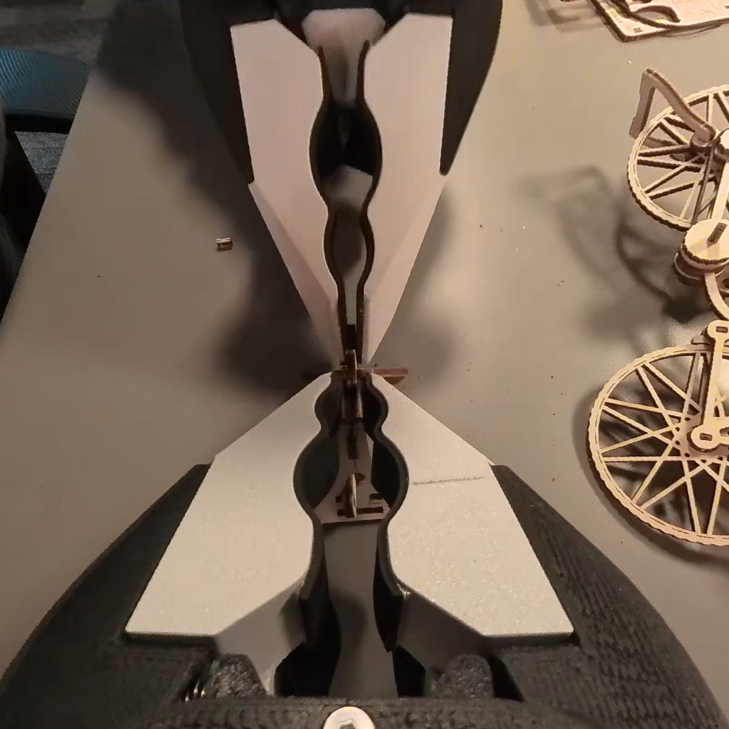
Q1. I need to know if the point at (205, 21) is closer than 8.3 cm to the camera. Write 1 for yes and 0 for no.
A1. 0

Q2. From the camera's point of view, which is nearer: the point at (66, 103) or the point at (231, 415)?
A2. The point at (231, 415).

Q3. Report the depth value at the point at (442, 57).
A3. Approx. 14.4 cm.

